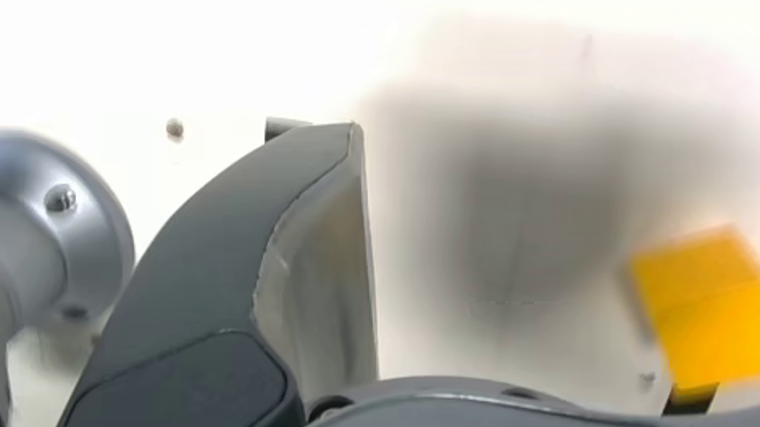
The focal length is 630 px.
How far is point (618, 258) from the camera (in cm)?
25.8
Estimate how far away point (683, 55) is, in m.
0.22
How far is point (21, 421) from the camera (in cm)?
36.8
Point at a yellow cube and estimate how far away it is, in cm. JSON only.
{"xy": [710, 310], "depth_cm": 21.6}
